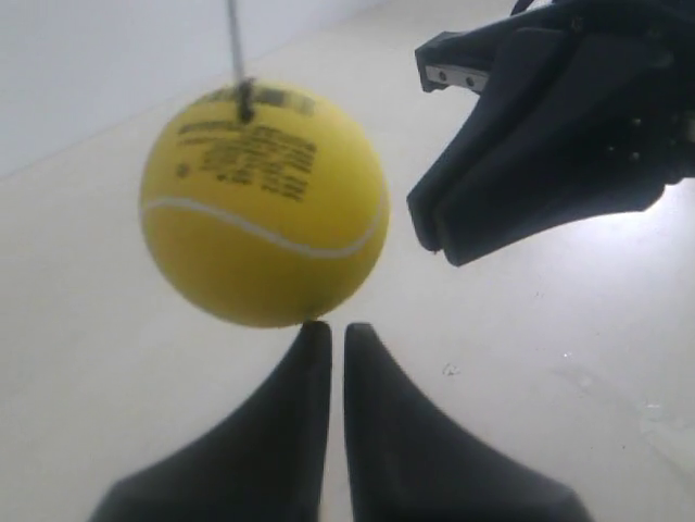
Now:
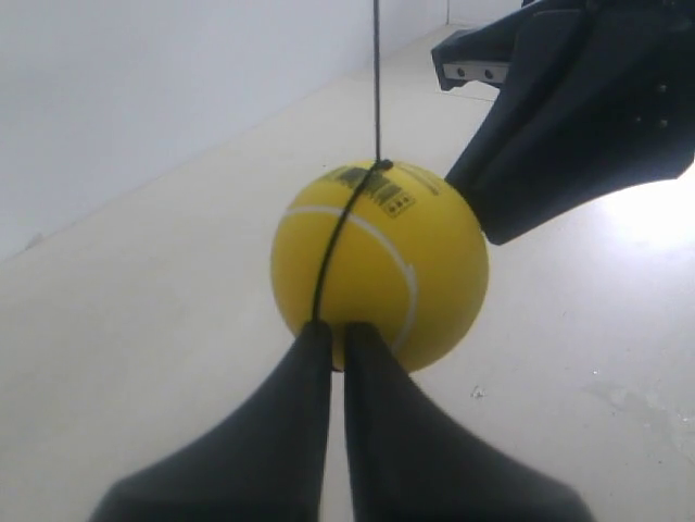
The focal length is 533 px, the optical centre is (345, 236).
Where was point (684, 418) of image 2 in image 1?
[649, 404]
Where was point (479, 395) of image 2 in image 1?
[450, 373]
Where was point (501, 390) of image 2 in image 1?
[472, 370]
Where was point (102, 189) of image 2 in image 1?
[55, 134]
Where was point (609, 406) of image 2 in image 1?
[577, 389]
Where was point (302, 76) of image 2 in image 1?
[276, 23]
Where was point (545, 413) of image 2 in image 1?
[515, 394]
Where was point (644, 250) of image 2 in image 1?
[616, 232]
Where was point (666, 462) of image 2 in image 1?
[630, 448]
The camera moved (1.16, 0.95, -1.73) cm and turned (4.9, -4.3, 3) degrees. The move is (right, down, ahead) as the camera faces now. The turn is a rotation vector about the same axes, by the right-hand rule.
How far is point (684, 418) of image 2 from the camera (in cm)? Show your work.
Same point in image 1: (649, 404)
Lens distortion: small
Corrected for the turn = (649, 404) rotated by (-4.9, 4.3, -3) degrees = (726, 447)
Shift in x = 726 − 684 = 42 px
Pixels from centre = 726 − 345 = 381 px
Depth = (focal length × move right − pixels from centre × move ahead) / shift = (533 × 1.16 − 381 × (-1.73)) / 42 = (618.28 − (-659.13)) / 42 = 1277.41 / 42 = 30.4 cm
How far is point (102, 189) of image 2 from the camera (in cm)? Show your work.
Same point in image 1: (55, 134)
Lens distortion: small
Corrected for the turn = (55, 134) rotated by (-4.9, 4.3, -3) degrees = (104, 197)
Shift in y = 197 − 189 = 8 px, too small to triangulate
Estimated depth ≈ 56.2 cm
